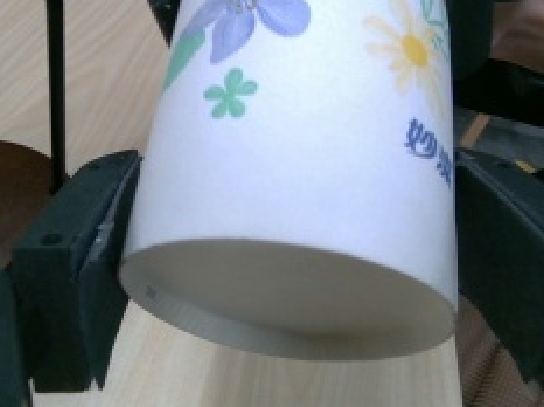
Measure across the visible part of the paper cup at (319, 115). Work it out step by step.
Physical span ≈ 4.5 cm
Endpoints: (157, 115), (451, 115)
Span in pixels = 451 − 157 = 294 px
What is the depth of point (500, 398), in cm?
28.3
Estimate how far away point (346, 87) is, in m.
0.066
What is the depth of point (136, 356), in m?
0.206
